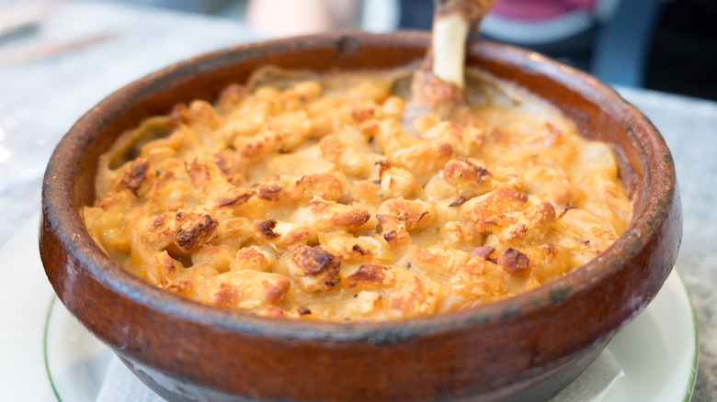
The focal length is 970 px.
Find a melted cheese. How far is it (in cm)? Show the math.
Pixel: (356, 201)
Edges: (84, 212), (628, 201)
Apparent span = √((628 - 84)² + (212 - 201)²) = 544 px
True span ≈ 18.1 cm
Distance from the camera = focal length · true span / apparent span = 970 · 18.1 / 544 = 32.3 cm
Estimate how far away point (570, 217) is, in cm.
31.7
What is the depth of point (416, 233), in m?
0.31
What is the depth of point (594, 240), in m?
0.31
